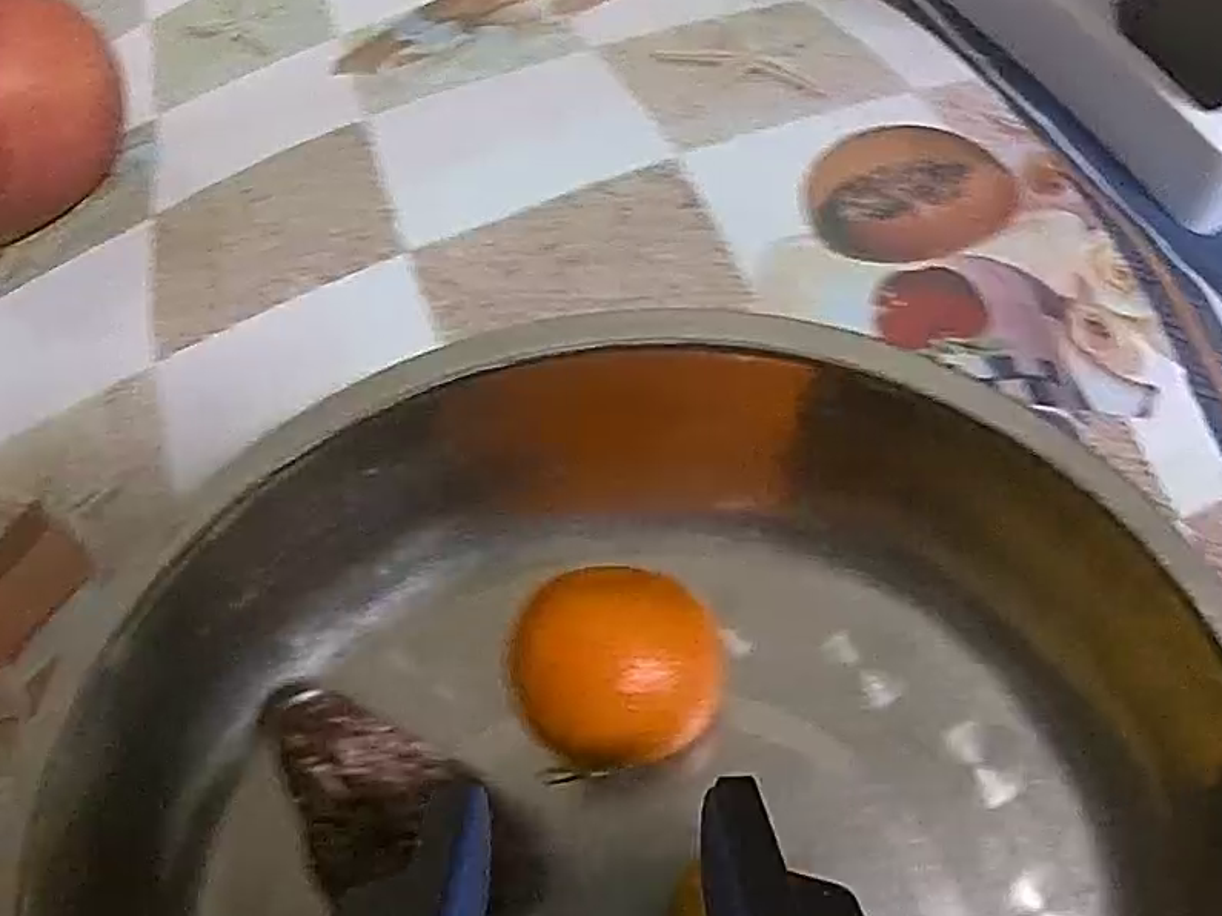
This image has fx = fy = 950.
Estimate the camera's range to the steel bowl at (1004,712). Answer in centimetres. 16
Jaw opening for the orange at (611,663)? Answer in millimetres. 34
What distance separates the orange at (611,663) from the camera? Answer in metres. 0.14
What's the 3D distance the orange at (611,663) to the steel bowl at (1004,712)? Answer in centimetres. 8
